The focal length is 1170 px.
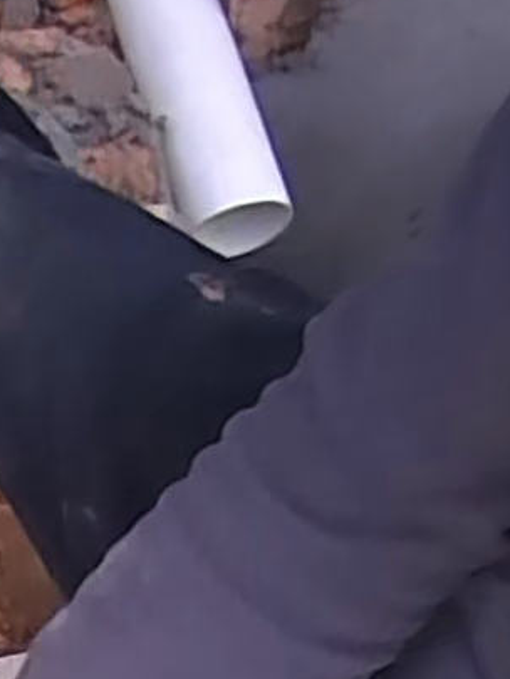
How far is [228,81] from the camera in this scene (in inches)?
48.53

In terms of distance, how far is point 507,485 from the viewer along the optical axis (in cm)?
34.5

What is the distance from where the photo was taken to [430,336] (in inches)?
12.91

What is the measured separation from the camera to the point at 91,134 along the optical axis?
113.5 cm

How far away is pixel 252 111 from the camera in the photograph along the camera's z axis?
4.115 ft

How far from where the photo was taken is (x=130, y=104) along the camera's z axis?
1.17 metres

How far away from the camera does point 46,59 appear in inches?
46.60

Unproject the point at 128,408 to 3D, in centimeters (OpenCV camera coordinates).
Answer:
(-5.2, 2.8, 48.0)

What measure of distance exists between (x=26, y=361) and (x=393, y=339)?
0.605 feet

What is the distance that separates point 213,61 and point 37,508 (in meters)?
0.82

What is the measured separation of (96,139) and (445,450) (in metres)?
0.86

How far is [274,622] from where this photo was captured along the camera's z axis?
13.89 inches

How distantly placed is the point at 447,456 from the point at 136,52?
942 millimetres

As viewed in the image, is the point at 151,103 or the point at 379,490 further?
the point at 151,103

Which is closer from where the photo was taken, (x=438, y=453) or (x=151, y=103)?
(x=438, y=453)

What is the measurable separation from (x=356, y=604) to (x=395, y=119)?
1.17m

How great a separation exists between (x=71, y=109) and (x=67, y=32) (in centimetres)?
11.7

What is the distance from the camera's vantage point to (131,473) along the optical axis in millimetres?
483

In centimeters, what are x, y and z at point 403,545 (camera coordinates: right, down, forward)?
(4.4, 6.2, 35.0)

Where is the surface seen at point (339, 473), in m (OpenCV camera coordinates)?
(0.025, 0.039, 0.342)
